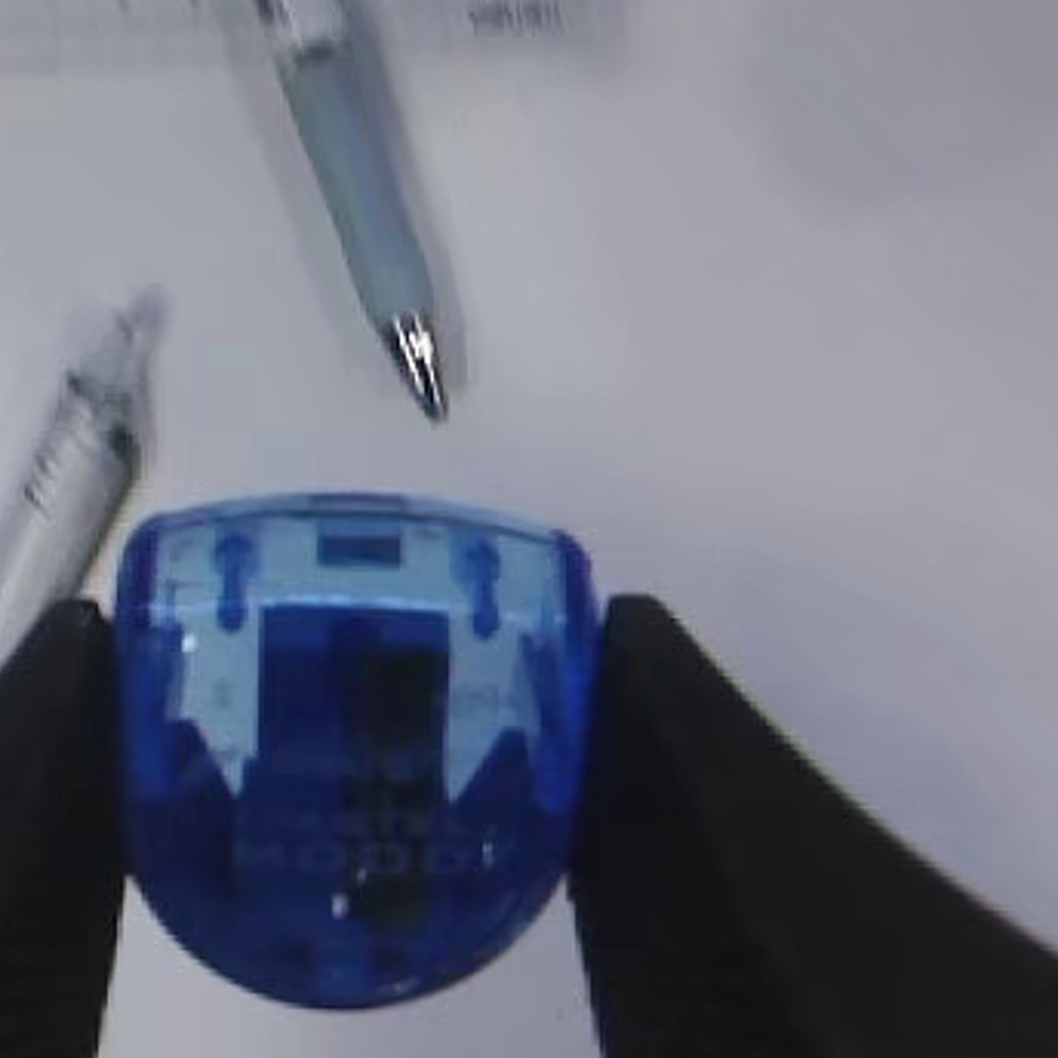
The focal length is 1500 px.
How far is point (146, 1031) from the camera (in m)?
0.26
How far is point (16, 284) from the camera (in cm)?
23.4
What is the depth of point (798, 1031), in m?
0.07
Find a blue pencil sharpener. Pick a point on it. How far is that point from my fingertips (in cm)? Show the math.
Where the fingertips would meet: pixel (341, 639), depth ≈ 12.1 cm
Blue pencil sharpener: pixel (361, 672), depth ≈ 11.0 cm
Forward = object depth - fingertip depth = 11.0 - 12.1 = -1.1 cm
Right of the fingertips ≈ 0.2 cm
Down from the fingertips ≈ 0.0 cm
Distance = √(forward² + right² + down²) = √((-1.1)² + 0.2² + 0.0²) = 1.1 cm
